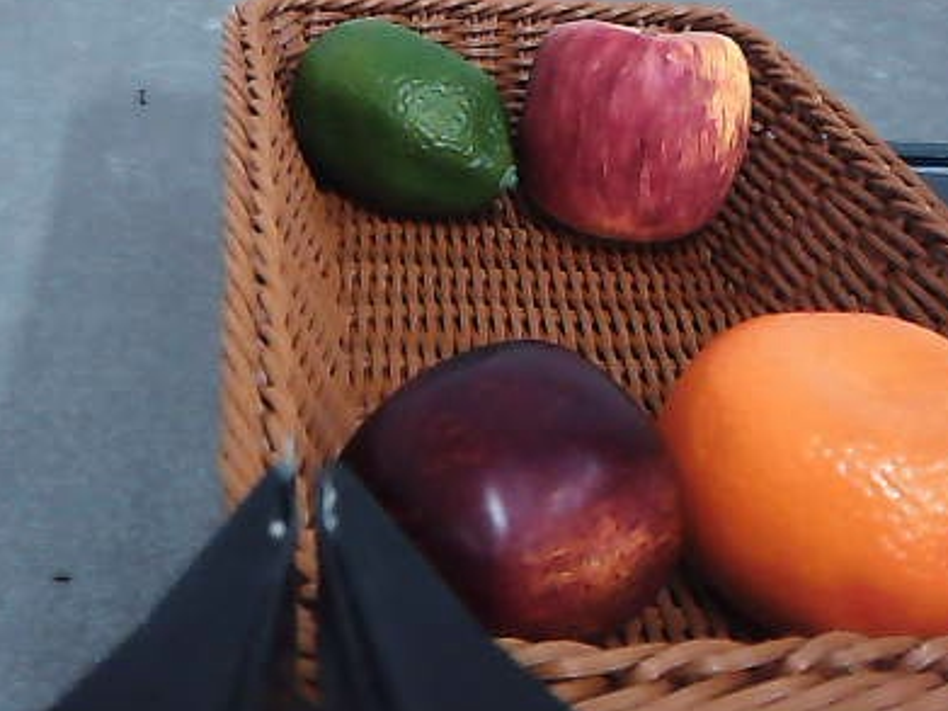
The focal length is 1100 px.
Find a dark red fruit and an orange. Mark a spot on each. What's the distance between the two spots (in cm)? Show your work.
Dark red fruit: pixel (527, 481), depth ~ 19.9 cm
Orange: pixel (859, 471), depth ~ 20.9 cm
Difference in the image plane ~ 6.4 cm
Depth difference = 20.9 - 19.9 = 1.0 cm
Total distance = sqrt(difference in the image plane**2 + depth difference**2) = sqrt(6.4**2 + 1.0**2) = 6.5 cm
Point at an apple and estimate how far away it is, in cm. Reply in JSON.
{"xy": [636, 127], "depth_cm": 33.2}
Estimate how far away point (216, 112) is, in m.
0.460
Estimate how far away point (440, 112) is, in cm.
34.9
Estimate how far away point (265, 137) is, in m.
0.305
